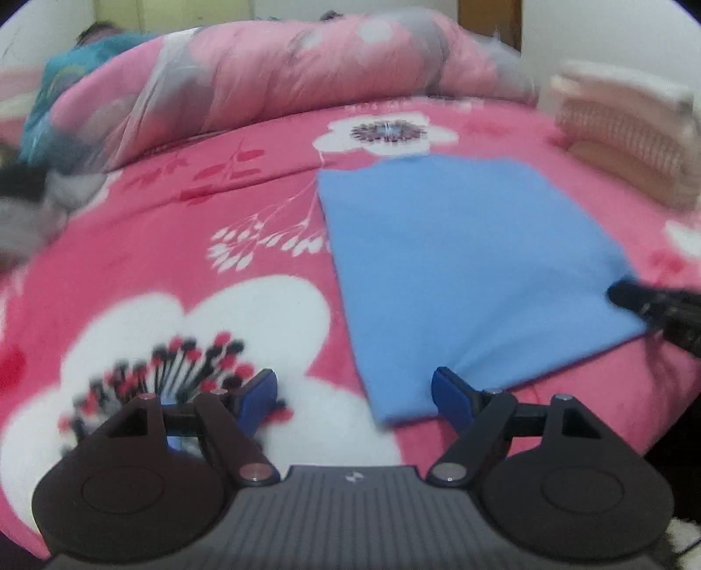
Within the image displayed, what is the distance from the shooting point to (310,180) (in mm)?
361

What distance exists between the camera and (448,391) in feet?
0.393

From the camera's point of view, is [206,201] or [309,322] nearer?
[309,322]

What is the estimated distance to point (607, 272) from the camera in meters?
0.198

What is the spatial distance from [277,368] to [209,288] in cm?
9.4

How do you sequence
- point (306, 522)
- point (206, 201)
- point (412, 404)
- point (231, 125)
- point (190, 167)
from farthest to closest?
point (231, 125)
point (190, 167)
point (206, 201)
point (412, 404)
point (306, 522)

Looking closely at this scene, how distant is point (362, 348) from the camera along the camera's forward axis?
0.165 metres

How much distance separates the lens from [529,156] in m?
0.447

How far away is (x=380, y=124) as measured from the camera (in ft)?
1.760

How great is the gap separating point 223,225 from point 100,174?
0.447 metres

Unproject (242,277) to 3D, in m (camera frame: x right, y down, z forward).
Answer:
(-0.080, -0.014, 0.227)

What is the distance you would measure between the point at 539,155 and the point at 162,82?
71.0 centimetres

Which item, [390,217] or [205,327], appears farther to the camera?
[390,217]

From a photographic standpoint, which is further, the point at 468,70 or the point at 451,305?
the point at 468,70

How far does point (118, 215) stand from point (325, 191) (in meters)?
0.281

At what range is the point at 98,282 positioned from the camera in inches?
9.05

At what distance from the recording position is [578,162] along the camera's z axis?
18.00 inches

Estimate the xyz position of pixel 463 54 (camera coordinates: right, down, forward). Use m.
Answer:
(0.316, -0.692, 0.702)

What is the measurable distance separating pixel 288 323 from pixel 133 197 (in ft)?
1.242

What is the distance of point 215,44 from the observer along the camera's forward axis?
476 millimetres

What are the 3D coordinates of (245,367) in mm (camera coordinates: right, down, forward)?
(-58, 38, 166)

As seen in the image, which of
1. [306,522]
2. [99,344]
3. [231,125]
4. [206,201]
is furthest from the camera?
[231,125]

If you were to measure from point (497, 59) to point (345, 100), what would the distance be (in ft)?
1.776
